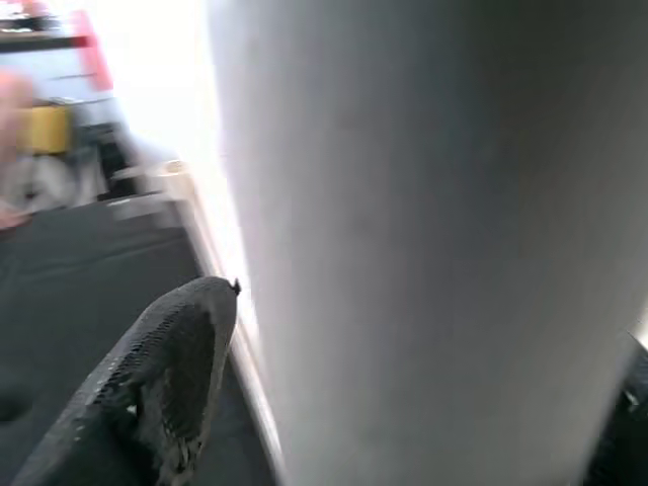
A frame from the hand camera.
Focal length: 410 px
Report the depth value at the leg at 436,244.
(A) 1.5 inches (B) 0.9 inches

(A) 1.5 inches

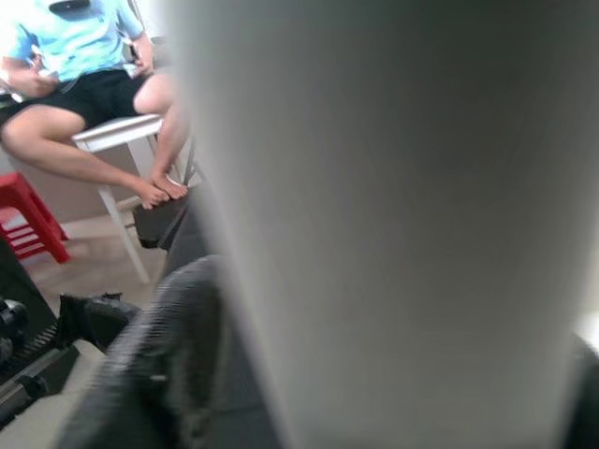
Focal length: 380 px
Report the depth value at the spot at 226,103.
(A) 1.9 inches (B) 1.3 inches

(A) 1.9 inches

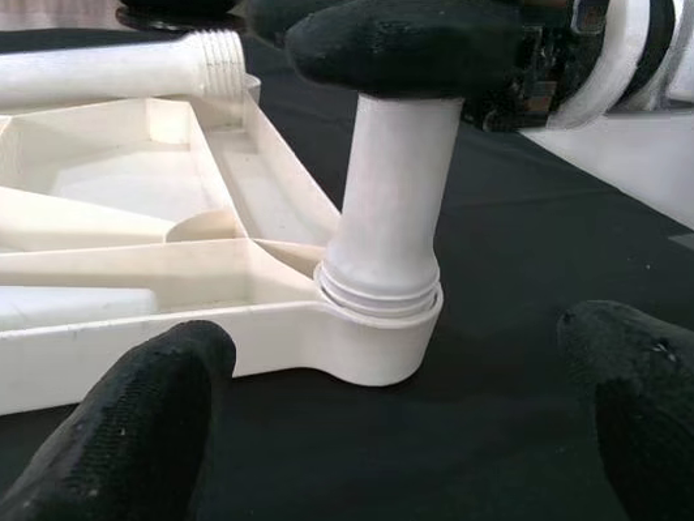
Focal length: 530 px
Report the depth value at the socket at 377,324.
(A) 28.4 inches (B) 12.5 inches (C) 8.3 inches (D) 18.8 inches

(C) 8.3 inches

